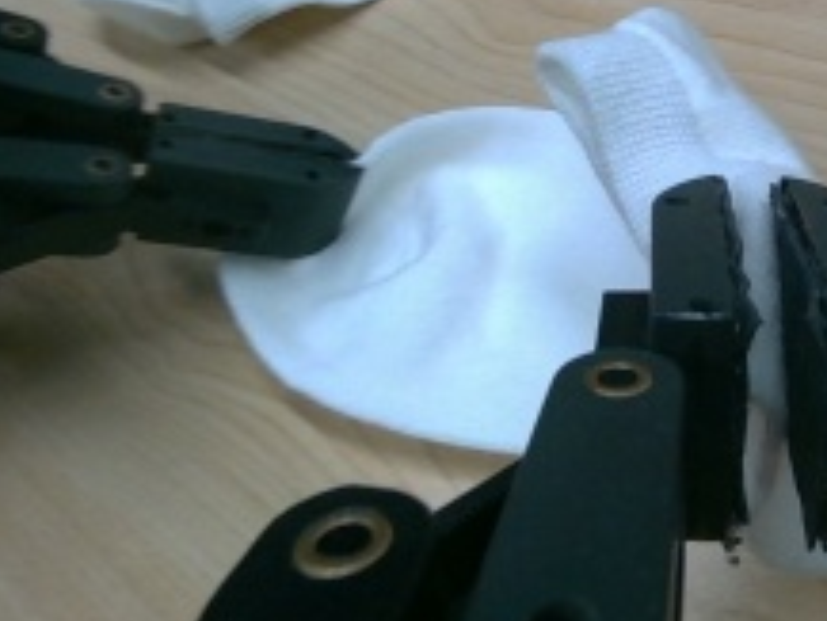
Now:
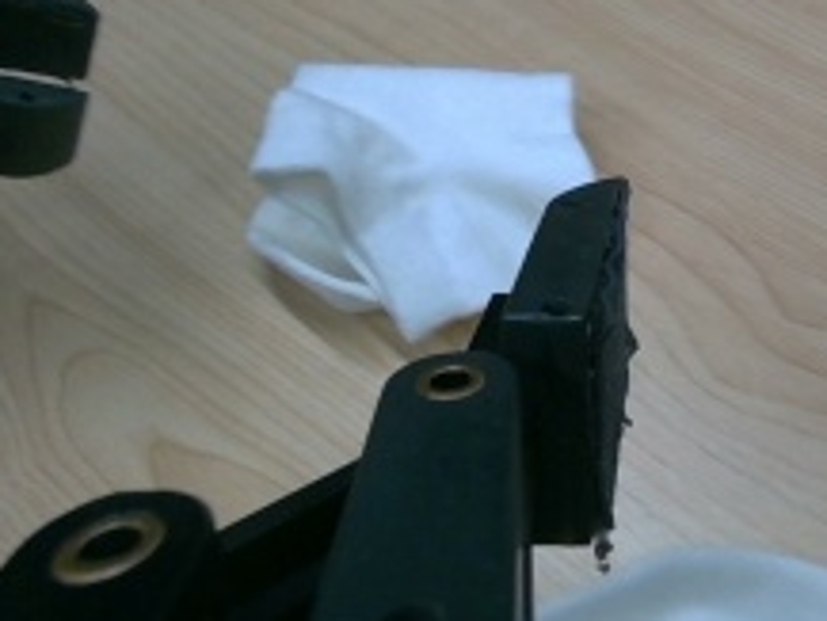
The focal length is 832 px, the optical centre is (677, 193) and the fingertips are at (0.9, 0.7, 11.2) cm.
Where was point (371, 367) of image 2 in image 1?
[196, 82]
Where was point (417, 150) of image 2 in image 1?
out of view
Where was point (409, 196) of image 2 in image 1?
out of view
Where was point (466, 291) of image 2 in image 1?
out of view
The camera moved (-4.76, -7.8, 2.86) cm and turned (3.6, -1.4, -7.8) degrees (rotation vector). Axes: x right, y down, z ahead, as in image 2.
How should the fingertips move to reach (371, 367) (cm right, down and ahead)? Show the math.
Same point in image 1: (196, 82)
Lens distortion: small
With the camera's turn undone = (196, 82) rotated by (-3.6, 1.4, 7.8) degrees = (242, 74)
Disparity in y = 74 − 367 = -293 px
Pixels from centre = 74 − 193 = -119 px
Depth = (focal length × move down − pixels from centre × move ahead) ÷ disparity = (832 × (-7.8) − (-119) × 2.86) ÷ (-293) = (-6489.6 − (-340.34)) ÷ (-293) = -6149.26 ÷ (-293) = 21.0 cm
Right of the camera = (x − centre x) × depth ÷ focal length = (371 − 677) × 21.0 ÷ 832 = -7.7 cm
Down from the camera = (y − centre y) × depth ÷ focal length = (367 − 193) × 21.0 ÷ 832 = 4.4 cm
From the fingertips = (right, down, depth) − fingertips = (-7.7, 4.4, 21.0) − (0.9, 0.7, 11.2) = (-8.6, 3.7, 9.8) cm
If I closed now, would that point be between the fingertips? no
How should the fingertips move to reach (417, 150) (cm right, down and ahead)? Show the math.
Same point in image 1: out of view, so can't triangulate
Estimated depth ≈ 22.3 cm
Right of the camera = (x − centre x) × depth ÷ focal length = (417 − 677) × 22.3 ÷ 832 = -7.0 cm
Down from the camera = (y − centre y) × depth ÷ focal length = (150 − 193) × 22.3 ÷ 832 = -1.2 cm
From the fingertips = (right, down, depth) − fingertips = (-7.0, -1.2, 22.3) − (0.9, 0.7, 11.2) = (-7.9, -1.9, 11.1) cm
If I closed now, would that point be between the fingertips? no
